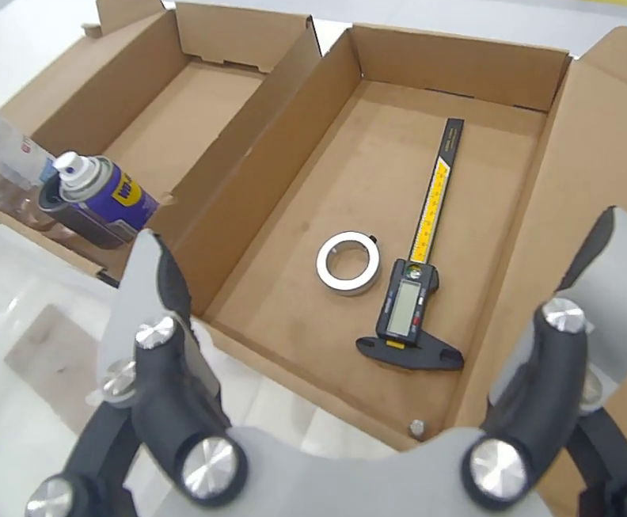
In this image, the depth of the spot at pixel (92, 286) is roughly 373 millimetres.
Measured point to point, the spot at pixel (156, 219) and the spot at pixel (568, 366) are 300 millimetres apart.
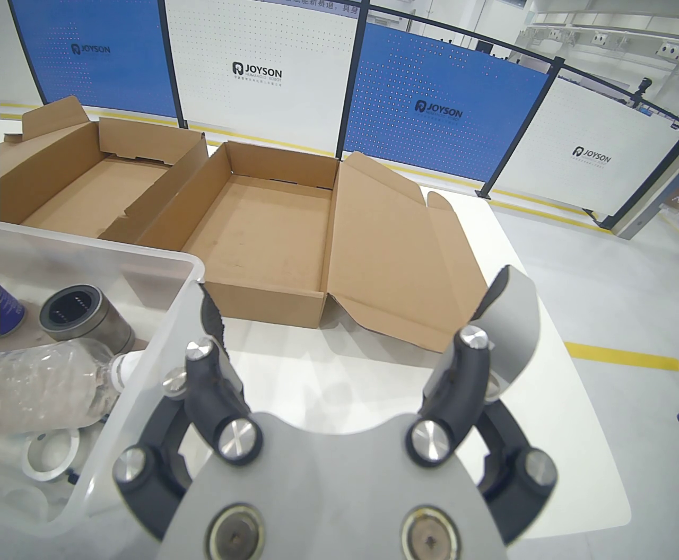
In this image, the depth of the spot at pixel (493, 26) is roughly 2043 millimetres.
Measured point to point, the spot at pixel (425, 132) and the spot at pixel (464, 45) are 650 millimetres apart.
